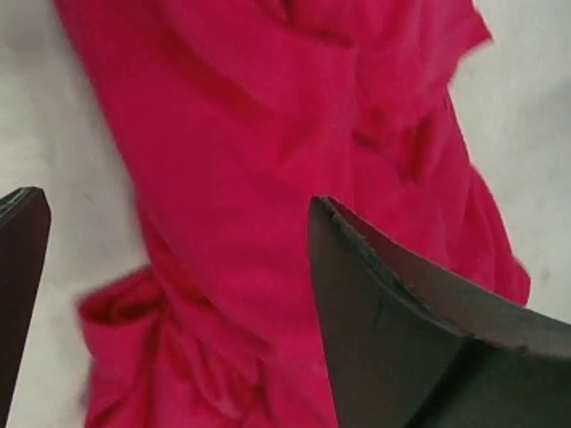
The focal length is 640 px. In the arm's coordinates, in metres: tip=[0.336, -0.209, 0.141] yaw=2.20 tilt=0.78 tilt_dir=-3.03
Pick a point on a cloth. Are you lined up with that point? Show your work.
Cloth: at (269, 15)
Spot straight below the gripper: (53, 112)
Offset right in the picture ≈ 0.085 m
Offset up in the picture ≈ 0.040 m
Picture right, in the arm's axes = (cos(yaw), sin(yaw)) = (cos(2.20), sin(2.20)) = (-0.589, 0.808)
Picture up, in the arm's axes = (-sin(yaw), cos(yaw)) = (-0.808, -0.589)
Move = offset right × picture right + offset up × picture up = 0.085 × (-0.589, 0.808) + 0.040 × (-0.808, -0.589) = (-0.082, 0.045) m
Goal = tip + move = (0.336, -0.209) + (-0.082, 0.045) = (0.254, -0.164) m
Length of the move = √((-0.082)² + 0.045²) = 0.094 m
Lined up (within 0.02 m)? 0.094 ≥ 0.02, so no
